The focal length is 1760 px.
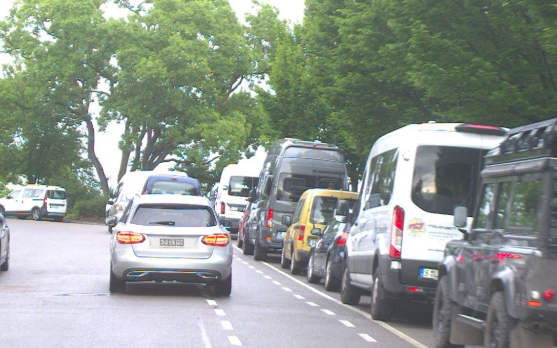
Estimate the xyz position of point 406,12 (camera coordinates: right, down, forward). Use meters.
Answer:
(1.74, -2.19, 24.00)

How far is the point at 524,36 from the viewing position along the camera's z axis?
1021 inches

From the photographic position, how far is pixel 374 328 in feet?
69.2

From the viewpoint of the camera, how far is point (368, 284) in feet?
82.5

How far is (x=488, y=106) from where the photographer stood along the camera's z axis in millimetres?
25742

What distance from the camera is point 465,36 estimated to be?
25314 mm

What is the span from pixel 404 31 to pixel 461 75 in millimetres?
1949

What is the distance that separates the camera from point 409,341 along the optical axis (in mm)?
19196

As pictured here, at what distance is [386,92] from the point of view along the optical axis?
31.0 metres

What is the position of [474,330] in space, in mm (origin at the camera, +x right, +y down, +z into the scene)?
(1917, 1522, 17206)

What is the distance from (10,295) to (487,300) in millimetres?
9675

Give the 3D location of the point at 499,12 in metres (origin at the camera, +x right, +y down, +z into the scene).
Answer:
(3.05, -2.21, 24.31)

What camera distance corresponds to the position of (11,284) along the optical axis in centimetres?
2696

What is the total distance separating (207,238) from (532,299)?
10.7 metres

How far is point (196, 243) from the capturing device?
24.3m

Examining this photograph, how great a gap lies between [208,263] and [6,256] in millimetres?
4925
